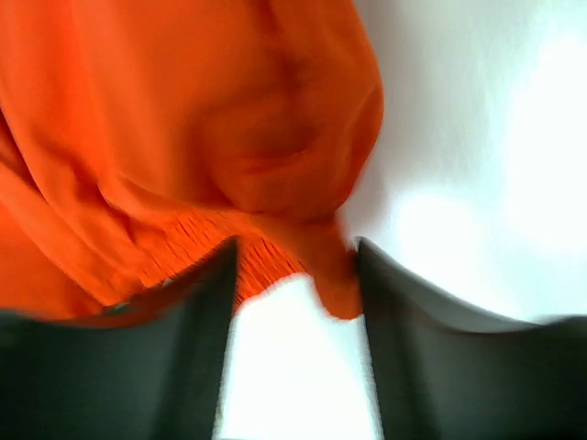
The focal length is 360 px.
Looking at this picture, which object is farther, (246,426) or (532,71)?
(246,426)

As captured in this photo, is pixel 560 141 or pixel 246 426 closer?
pixel 560 141

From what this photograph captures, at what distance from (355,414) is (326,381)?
3.6 centimetres

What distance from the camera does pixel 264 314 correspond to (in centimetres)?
27.8

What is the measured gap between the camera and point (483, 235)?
0.202m

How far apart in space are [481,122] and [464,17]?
5.2 cm

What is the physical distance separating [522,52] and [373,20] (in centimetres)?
7.4

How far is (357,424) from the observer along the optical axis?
11.31 inches

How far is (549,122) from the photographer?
0.173 metres

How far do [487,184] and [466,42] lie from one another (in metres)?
0.075

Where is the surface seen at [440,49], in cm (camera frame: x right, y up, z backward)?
(7.2, 8.9, -17.9)

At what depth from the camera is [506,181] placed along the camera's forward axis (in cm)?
18.9

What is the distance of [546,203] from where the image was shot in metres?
0.186

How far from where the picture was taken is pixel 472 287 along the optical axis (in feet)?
0.705

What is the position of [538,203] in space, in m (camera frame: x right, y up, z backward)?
(0.128, 0.010, -0.187)

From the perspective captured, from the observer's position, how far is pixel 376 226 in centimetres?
22.3

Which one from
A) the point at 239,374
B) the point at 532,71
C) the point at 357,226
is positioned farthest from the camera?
the point at 239,374

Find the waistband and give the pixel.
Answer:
(275,261)
